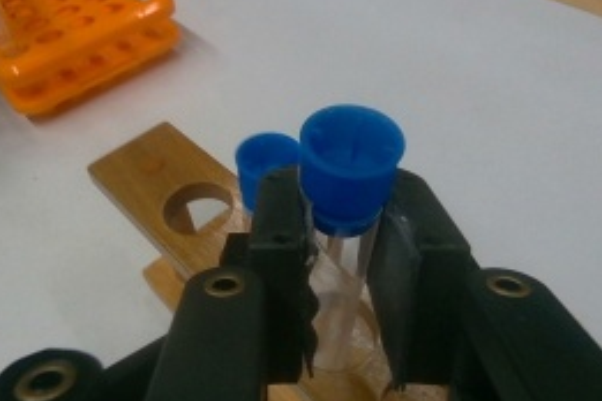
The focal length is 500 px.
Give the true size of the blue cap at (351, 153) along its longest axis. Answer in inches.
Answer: approx. 0.8 inches
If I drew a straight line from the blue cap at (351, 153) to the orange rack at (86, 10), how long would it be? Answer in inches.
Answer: approx. 12.6 inches
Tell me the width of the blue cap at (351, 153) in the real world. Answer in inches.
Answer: approx. 0.5 inches
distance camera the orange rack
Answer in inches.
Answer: approx. 13.2 inches
